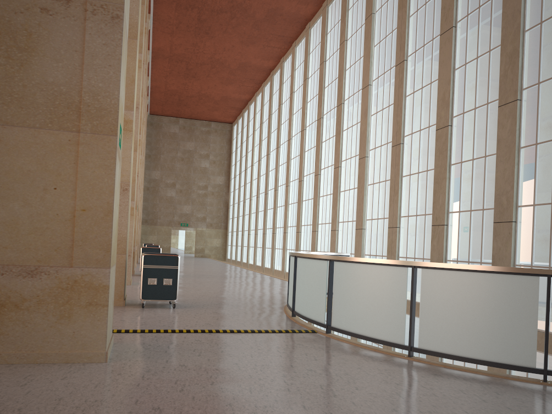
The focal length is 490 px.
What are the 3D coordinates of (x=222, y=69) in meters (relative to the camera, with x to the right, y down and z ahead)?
(-4.71, -12.16, 44.08)

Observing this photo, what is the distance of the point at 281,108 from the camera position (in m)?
40.1

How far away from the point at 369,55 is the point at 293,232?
47.2ft

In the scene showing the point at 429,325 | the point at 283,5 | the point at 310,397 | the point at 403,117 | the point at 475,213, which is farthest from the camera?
the point at 283,5

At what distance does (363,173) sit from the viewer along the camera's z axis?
23.8 meters

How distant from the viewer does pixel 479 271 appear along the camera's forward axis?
8.02m

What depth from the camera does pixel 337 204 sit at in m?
26.8

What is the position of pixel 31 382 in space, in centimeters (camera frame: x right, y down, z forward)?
(-317, 228, 619)

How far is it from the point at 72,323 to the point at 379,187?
17137mm

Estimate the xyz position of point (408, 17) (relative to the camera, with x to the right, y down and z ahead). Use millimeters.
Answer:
(5566, -7903, 20938)

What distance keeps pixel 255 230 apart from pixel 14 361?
129 ft

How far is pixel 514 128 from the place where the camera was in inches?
558

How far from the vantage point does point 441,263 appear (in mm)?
8417

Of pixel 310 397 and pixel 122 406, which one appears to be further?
pixel 310 397

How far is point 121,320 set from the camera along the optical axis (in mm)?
11274

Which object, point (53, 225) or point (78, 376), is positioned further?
point (53, 225)

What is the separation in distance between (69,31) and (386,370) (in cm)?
726

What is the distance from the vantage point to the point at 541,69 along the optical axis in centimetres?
1357

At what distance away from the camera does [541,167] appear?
43.4 ft

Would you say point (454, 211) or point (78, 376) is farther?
point (454, 211)

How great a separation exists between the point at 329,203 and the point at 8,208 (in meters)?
22.3

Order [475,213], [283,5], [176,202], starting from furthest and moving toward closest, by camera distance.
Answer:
[176,202], [283,5], [475,213]

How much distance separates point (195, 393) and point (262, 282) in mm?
18815
